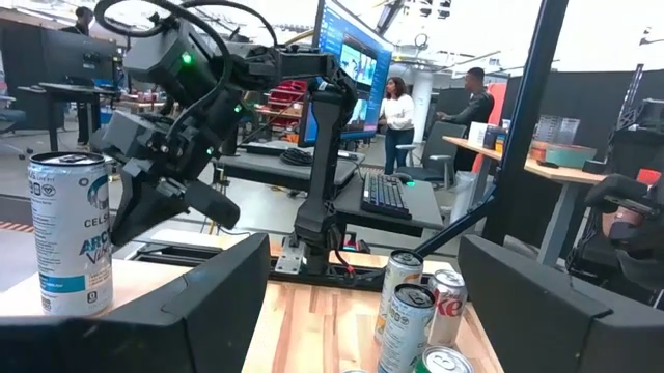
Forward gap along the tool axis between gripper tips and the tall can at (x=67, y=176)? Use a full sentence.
Along the tool axis, the tall can at (x=67, y=176) sits beyond the tool tip by 17.9 centimetres.

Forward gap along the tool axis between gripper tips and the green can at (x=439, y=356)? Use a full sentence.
Along the tool axis, the green can at (x=439, y=356) sits beyond the tool tip by 19.4 centimetres.

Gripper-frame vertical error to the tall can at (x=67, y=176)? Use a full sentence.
The TCP, moving up or down in the gripper's frame to center on the tall can at (x=67, y=176), needs to go 3.3 centimetres down.

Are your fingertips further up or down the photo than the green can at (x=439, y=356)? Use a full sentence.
In the photo, the fingertips appear further up.

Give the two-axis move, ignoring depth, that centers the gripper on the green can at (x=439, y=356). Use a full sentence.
Along its own axes, the gripper should go toward the green can at (x=439, y=356) by 10.7 centimetres to the right and 25.1 centimetres down.

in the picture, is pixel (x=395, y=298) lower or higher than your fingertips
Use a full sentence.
In the picture, pixel (x=395, y=298) appears lower than the fingertips.

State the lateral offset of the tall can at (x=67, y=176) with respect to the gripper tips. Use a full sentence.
The side-to-side move that centers the gripper on the tall can at (x=67, y=176) is 24.4 centimetres to the left.

